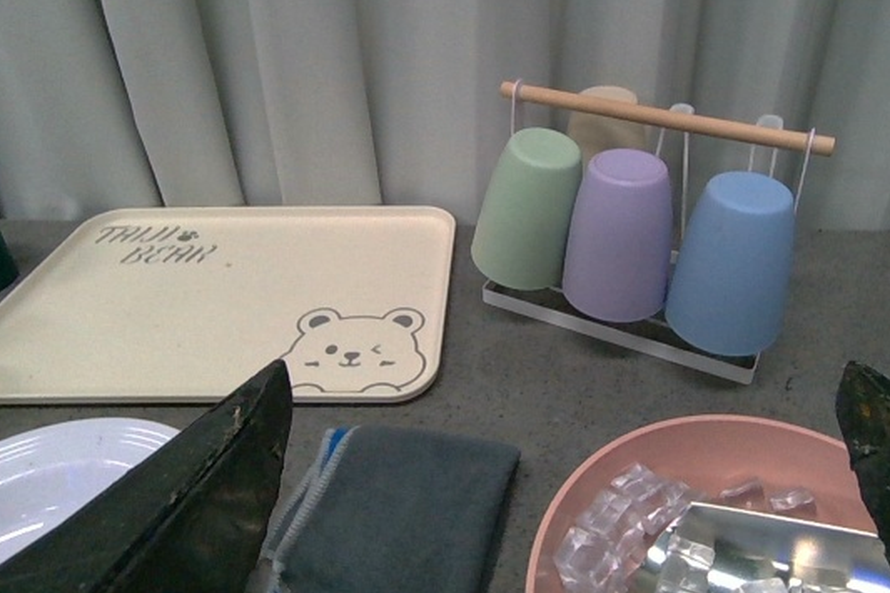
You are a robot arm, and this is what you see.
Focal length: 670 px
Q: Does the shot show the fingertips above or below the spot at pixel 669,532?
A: above
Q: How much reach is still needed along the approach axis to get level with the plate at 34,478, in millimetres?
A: ~192 millimetres
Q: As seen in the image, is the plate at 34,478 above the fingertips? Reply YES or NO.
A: NO
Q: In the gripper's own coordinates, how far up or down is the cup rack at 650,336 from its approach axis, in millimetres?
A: down by 256 millimetres
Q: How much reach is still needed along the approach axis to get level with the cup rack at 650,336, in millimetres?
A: ~323 millimetres
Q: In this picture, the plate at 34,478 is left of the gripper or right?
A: left
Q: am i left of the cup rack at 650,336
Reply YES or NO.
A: YES
